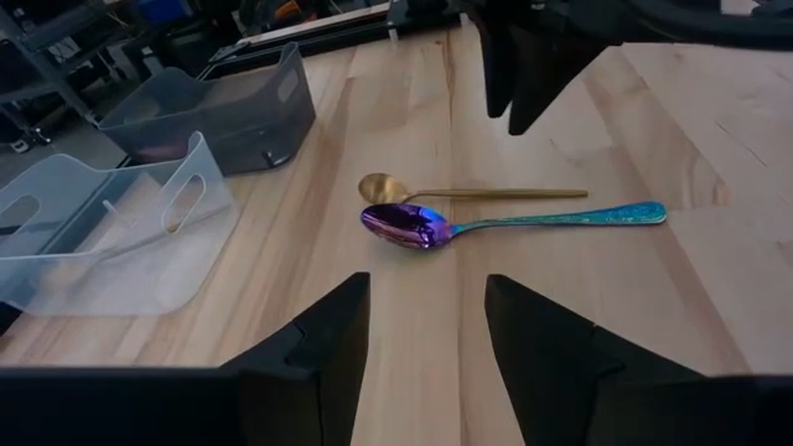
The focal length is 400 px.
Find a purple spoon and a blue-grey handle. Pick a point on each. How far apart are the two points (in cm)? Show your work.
Purple spoon: at (405, 223), depth ~ 28.5 cm
Blue-grey handle: at (646, 212), depth ~ 26.7 cm
Difference in the image plane ~ 16.1 cm
Depth difference = 28.5 - 26.7 = 1.8 cm
Total distance = sqrt(difference in the image plane**2 + depth difference**2) = sqrt(16.1**2 + 1.8**2) = 16.2 cm
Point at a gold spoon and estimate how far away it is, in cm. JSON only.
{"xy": [381, 190], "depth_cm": 32.9}
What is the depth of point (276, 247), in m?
0.34
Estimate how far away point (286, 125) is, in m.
0.41
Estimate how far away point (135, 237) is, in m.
0.28
